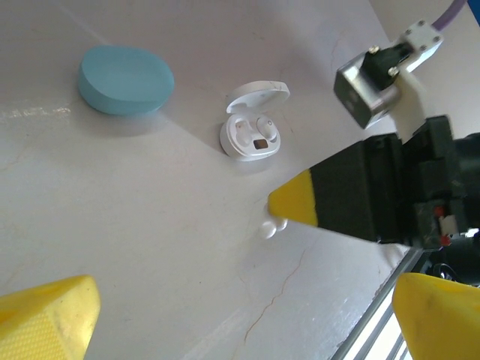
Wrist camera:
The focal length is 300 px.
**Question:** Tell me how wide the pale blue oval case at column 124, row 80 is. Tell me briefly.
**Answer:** Looks like 58 mm.

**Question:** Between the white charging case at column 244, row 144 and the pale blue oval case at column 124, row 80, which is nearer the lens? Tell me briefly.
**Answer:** The pale blue oval case sits closer.

